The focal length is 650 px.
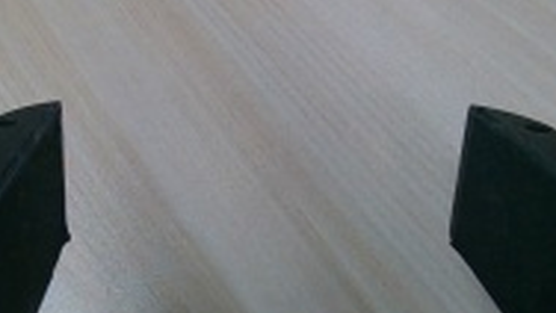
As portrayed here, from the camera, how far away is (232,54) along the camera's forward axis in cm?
15.8

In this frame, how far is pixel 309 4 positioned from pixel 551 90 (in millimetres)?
60

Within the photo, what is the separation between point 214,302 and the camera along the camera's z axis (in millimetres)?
131

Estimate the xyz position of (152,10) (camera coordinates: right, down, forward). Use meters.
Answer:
(-0.033, -0.039, 0.164)

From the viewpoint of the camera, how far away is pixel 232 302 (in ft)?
0.43

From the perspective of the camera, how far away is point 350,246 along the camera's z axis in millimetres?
136

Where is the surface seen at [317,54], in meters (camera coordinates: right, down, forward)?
(0.009, -0.025, 0.157)

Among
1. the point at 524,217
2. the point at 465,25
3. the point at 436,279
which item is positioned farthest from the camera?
the point at 465,25

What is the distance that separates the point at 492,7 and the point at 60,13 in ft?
0.36

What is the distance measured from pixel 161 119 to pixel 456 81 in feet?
0.23

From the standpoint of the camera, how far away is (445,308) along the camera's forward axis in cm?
13.1

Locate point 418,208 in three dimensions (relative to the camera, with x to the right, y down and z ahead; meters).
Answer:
(0.029, 0.010, 0.140)

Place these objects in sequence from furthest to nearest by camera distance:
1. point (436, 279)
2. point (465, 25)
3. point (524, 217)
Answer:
point (465, 25), point (436, 279), point (524, 217)

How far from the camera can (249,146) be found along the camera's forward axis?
14.7 centimetres

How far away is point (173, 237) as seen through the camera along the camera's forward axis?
137mm

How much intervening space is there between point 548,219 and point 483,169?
1.5 cm

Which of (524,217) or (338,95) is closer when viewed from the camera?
(524,217)

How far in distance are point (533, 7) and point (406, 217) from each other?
0.07m

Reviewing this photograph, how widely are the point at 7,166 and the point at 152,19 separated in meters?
0.10

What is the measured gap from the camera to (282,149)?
146mm

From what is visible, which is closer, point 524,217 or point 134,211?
point 524,217

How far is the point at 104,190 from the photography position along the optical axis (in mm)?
142
